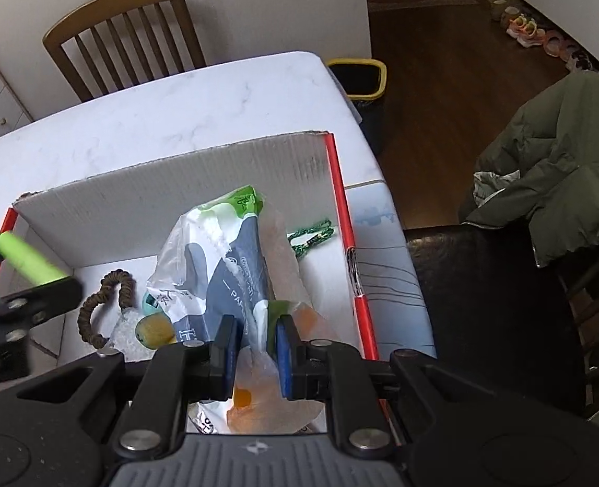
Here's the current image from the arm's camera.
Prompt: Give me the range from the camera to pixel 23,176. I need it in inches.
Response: The depth is 18.4 inches.

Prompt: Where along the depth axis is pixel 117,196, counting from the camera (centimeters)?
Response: Approximately 28.4 centimeters.

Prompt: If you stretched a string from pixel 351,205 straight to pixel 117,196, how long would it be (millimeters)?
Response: About 200 millimeters, straight-line.

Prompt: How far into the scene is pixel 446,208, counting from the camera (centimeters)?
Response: It's 122.8 centimeters away.

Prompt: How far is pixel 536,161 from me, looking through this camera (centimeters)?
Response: Somewhere near 52.2 centimeters.

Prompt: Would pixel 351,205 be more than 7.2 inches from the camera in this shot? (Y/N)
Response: Y

